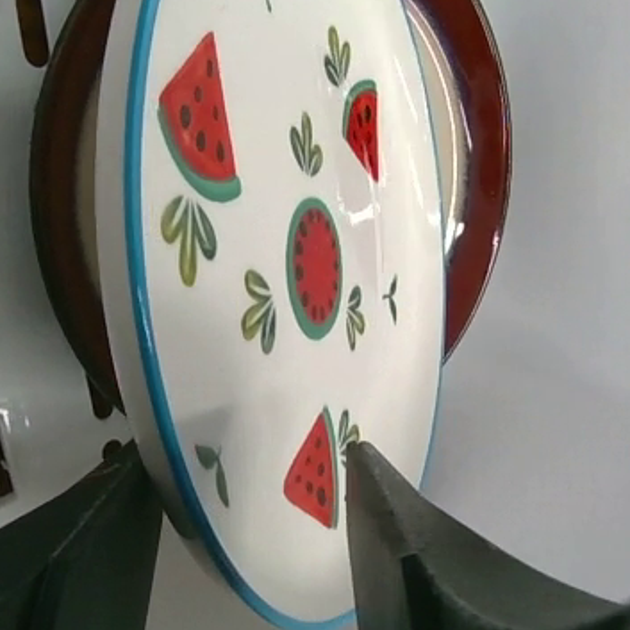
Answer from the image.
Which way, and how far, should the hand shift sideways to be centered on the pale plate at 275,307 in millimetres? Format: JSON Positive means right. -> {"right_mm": 4}
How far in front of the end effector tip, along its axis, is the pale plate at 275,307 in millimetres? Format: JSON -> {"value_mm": 38}
